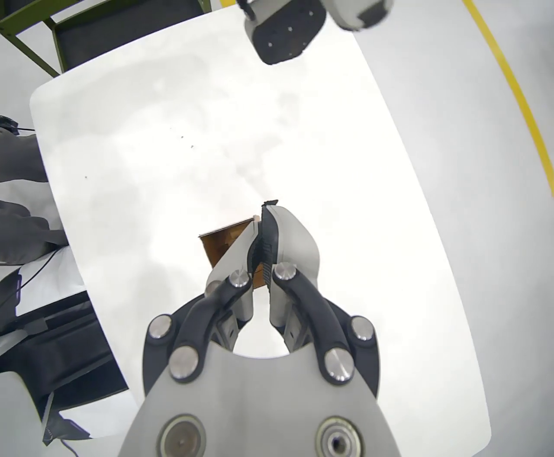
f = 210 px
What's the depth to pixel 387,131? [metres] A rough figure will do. It's about 0.35 m away.
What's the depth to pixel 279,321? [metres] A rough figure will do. It's about 0.09 m away.
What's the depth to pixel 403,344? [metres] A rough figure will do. It's about 0.35 m away.
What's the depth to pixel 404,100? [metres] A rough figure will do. It's about 1.05 m away.
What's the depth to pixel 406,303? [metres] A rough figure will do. It's about 0.35 m away.
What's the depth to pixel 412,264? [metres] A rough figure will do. It's about 0.35 m away.
